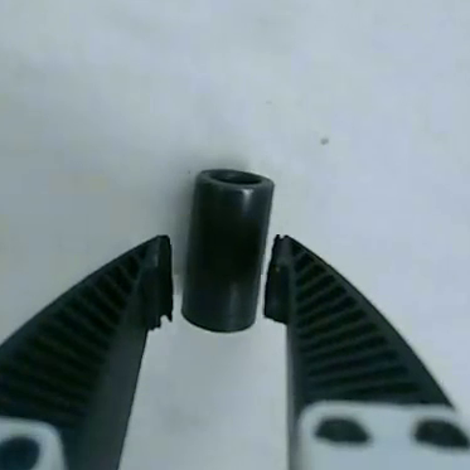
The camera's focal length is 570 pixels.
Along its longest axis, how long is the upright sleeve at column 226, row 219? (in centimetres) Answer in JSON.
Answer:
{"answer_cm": 4}
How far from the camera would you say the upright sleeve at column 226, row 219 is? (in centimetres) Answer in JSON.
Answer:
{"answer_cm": 12}
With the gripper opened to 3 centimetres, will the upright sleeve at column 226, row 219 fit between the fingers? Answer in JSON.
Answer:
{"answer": true}
